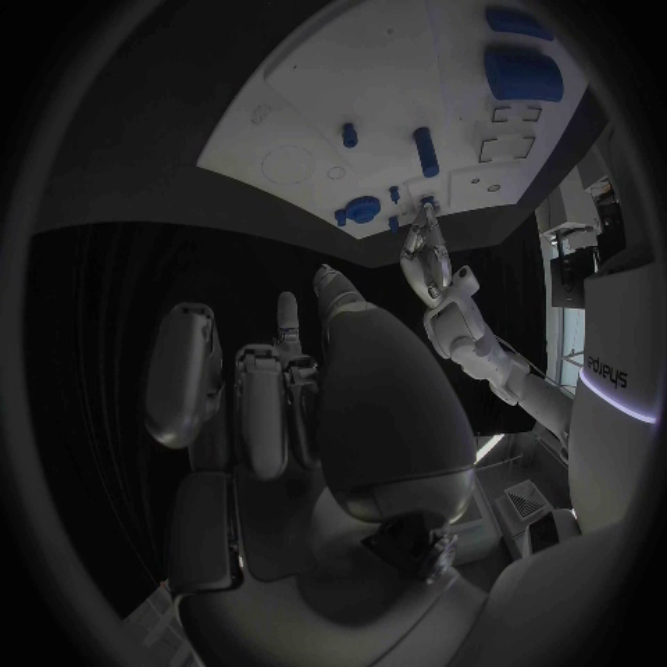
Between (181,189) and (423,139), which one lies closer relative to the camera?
(423,139)

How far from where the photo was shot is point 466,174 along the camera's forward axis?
0.602 feet

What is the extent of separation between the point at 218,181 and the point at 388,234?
0.406 meters

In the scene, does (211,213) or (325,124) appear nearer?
(325,124)

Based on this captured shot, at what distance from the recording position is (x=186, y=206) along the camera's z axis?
193 mm

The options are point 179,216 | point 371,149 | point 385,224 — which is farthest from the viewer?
point 385,224

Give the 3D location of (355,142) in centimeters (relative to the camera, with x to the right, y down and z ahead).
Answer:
(2.2, -13.0, 12.6)

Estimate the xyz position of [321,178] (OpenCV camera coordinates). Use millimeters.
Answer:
(-11, -162, 212)

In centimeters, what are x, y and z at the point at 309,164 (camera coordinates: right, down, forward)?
(-2.4, -15.8, 18.3)

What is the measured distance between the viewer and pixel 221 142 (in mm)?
122

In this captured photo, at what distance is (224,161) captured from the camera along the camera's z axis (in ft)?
0.479

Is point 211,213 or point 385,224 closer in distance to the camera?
point 211,213

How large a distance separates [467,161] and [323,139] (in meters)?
0.195

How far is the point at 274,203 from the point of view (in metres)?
0.254

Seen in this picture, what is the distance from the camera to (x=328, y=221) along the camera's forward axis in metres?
0.339

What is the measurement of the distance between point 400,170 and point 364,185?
0.056 metres

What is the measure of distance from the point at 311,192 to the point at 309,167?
0.052m

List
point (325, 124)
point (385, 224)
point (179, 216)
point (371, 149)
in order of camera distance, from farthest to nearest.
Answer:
point (385, 224), point (179, 216), point (371, 149), point (325, 124)

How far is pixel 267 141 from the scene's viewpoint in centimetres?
13.8

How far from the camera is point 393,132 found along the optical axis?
130mm

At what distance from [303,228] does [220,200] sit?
184mm

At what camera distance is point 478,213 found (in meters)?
0.312

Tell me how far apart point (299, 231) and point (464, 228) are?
447mm
